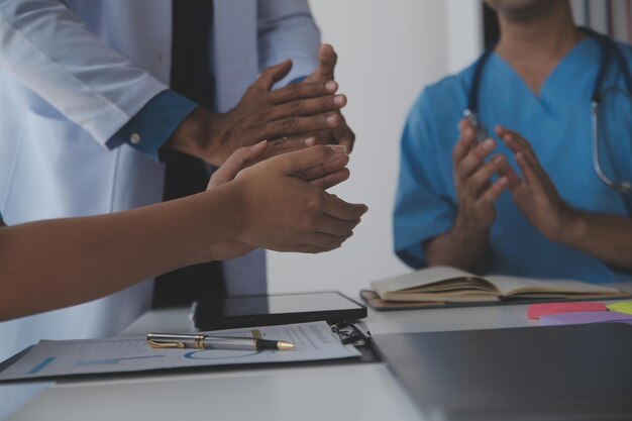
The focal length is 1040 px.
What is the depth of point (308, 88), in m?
1.245
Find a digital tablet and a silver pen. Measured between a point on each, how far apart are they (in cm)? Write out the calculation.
Digital tablet: at (276, 309), depth ~ 110.1 cm
Silver pen: at (213, 342), depth ~ 93.1 cm
Gap across the image ~ 5.1 cm
Depth gap = 110.1 - 93.1 = 17.0 cm
Straight-line distance = sqrt(gap across the image**2 + depth gap**2) = sqrt(5.1**2 + 17.0**2) = 17.7 cm
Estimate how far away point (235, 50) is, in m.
1.438
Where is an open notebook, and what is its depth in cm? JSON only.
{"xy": [482, 287], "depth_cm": 118.1}
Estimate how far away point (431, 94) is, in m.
1.741
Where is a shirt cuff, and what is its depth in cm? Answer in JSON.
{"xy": [153, 123], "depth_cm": 124.7}
